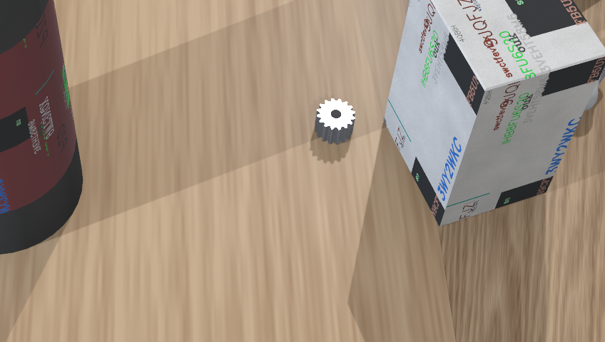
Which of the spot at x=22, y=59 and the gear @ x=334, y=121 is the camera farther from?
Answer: gear @ x=334, y=121
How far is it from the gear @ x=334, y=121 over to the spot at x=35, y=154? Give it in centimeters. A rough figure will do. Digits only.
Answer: 18
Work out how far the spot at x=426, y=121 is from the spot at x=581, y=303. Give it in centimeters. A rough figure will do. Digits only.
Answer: 13
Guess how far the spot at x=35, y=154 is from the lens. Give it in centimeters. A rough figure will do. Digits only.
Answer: 54
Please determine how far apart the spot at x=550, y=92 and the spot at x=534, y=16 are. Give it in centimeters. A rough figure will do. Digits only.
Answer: 4
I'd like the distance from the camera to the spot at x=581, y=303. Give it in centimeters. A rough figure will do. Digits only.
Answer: 60
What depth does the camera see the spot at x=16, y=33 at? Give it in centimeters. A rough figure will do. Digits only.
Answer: 47
